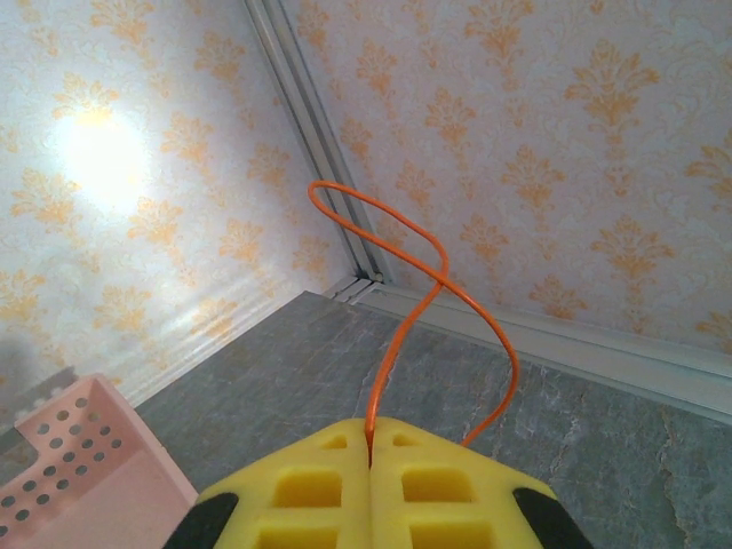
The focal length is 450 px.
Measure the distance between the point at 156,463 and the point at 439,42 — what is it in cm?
36.2

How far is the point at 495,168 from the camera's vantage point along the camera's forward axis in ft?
1.286

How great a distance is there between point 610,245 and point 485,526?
13.44 inches

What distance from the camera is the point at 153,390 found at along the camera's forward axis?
0.477m

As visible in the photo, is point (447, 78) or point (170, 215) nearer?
point (447, 78)

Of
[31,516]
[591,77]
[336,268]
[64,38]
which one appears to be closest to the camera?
[591,77]

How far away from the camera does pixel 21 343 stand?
15.99 inches

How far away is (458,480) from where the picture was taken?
0.071 m

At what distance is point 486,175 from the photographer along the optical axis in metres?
0.404

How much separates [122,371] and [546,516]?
495 mm

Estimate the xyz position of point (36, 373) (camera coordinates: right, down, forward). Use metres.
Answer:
(-0.314, 0.096, 0.415)

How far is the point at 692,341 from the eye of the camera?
1.106 feet

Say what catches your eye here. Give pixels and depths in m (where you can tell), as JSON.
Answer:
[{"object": "thin orange wire", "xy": [439, 277]}, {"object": "pink perforated basket", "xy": [80, 456], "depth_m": 0.358}]

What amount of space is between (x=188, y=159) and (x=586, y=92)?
383mm

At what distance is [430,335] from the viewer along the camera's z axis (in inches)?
15.42

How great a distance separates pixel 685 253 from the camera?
308mm

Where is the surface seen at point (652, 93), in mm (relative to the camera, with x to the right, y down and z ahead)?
(174, -109, 273)

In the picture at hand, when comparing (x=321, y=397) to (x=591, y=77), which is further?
(x=321, y=397)
